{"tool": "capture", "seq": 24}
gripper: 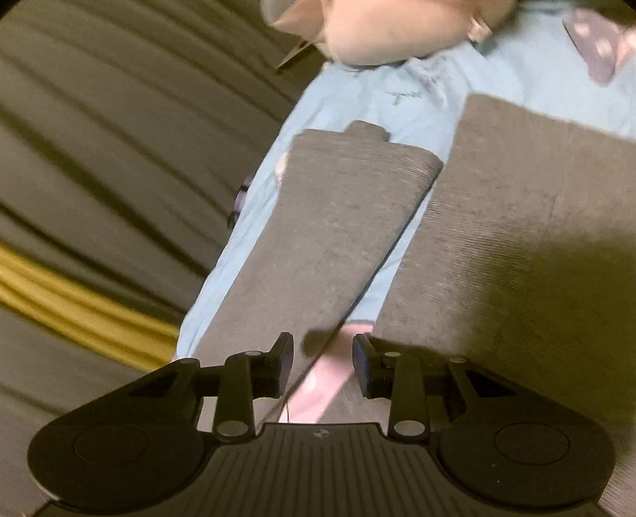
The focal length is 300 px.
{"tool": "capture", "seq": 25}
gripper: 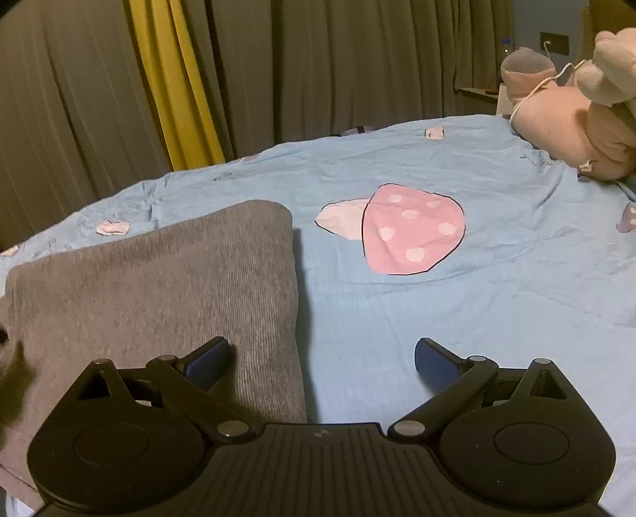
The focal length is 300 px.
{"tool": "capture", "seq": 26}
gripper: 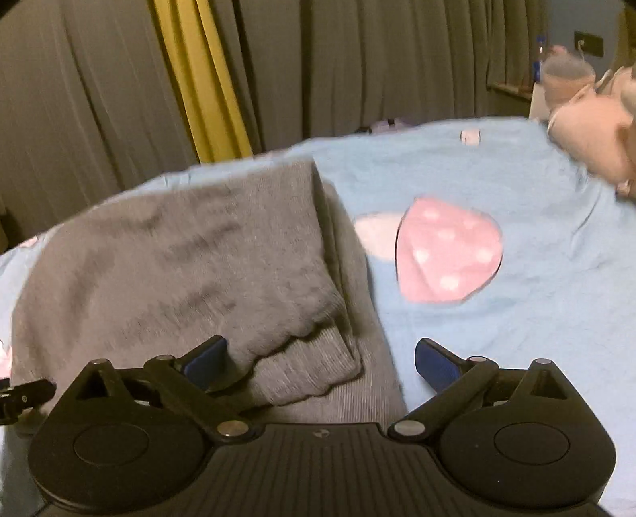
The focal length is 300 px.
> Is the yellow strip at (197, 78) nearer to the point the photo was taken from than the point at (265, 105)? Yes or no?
Yes
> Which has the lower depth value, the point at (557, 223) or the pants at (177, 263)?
The pants at (177, 263)
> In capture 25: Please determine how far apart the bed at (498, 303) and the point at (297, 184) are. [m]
0.266 m
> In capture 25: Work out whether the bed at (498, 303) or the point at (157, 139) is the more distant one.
The point at (157, 139)
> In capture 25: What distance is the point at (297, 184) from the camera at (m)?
0.360 m
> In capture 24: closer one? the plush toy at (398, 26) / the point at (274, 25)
The plush toy at (398, 26)
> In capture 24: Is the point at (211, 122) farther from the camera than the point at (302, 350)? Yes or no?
Yes
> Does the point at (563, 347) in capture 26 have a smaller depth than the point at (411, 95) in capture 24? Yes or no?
Yes
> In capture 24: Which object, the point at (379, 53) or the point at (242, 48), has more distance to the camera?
The point at (242, 48)
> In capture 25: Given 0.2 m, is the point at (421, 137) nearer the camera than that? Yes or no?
No
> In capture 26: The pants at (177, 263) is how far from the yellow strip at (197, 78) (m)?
0.979 m
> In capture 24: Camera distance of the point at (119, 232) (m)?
0.847 m
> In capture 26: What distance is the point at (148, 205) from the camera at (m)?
0.228 m
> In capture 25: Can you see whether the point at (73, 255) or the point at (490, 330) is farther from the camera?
The point at (73, 255)
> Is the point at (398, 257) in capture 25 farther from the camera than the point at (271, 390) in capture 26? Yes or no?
Yes
